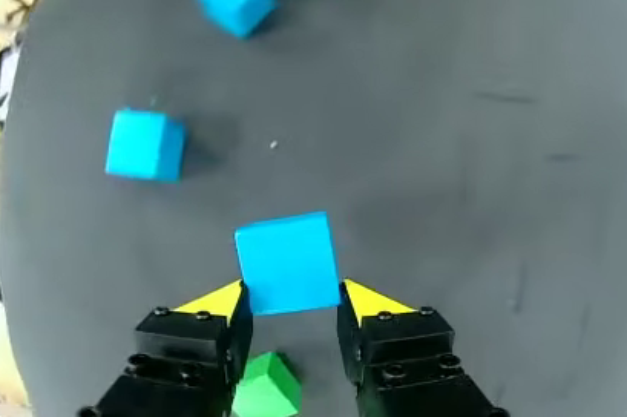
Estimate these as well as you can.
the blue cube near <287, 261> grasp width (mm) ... 31
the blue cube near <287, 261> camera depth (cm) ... 10.2
